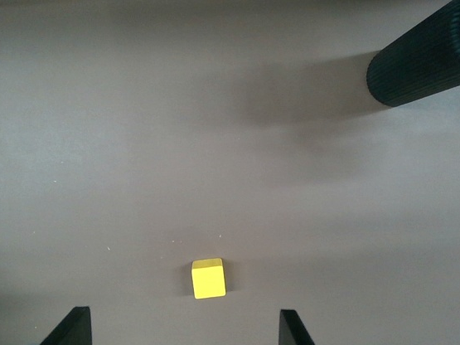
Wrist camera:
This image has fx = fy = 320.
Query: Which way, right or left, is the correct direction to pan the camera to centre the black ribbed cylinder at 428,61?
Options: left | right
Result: right
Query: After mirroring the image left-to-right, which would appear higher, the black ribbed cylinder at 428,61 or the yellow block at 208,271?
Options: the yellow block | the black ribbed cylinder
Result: the black ribbed cylinder
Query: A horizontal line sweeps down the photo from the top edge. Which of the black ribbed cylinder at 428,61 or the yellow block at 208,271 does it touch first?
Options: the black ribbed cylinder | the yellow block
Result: the black ribbed cylinder
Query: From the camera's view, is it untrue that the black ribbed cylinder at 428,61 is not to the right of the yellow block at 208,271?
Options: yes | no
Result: yes
